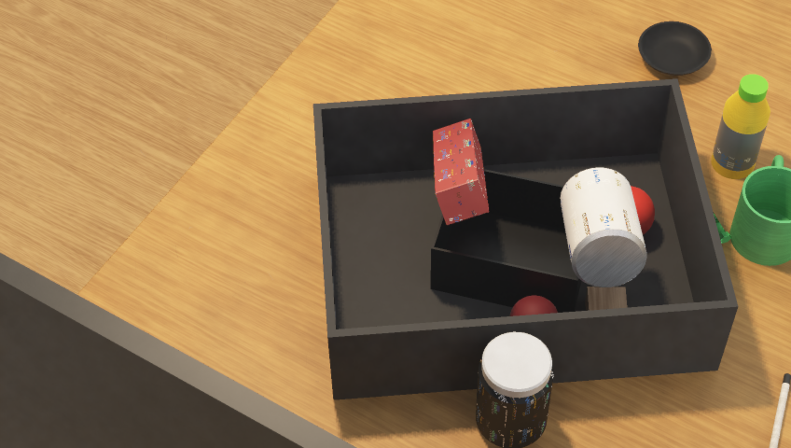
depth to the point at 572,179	1.5 metres
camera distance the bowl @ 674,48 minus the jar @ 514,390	0.4 metres
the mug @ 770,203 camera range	1.6 metres
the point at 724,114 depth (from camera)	1.6 metres
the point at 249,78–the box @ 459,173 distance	1.7 metres
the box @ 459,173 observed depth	1.4 metres
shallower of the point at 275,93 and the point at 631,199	the point at 631,199
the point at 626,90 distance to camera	1.6 metres
